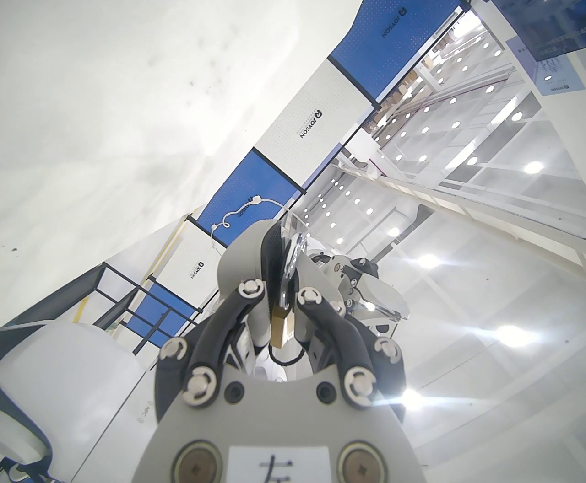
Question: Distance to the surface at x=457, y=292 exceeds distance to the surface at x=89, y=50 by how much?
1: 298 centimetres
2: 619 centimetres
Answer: 2: 619 centimetres

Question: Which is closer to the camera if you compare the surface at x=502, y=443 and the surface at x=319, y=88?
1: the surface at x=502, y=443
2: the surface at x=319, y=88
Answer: 2: the surface at x=319, y=88

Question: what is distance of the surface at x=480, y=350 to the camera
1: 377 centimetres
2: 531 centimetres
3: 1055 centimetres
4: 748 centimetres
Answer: 2: 531 centimetres

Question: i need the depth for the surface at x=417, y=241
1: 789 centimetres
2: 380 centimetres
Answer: 1: 789 centimetres

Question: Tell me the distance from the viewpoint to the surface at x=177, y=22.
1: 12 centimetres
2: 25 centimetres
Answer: 1: 12 centimetres

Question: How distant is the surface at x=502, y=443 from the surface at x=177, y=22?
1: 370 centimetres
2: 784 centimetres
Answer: 2: 784 centimetres

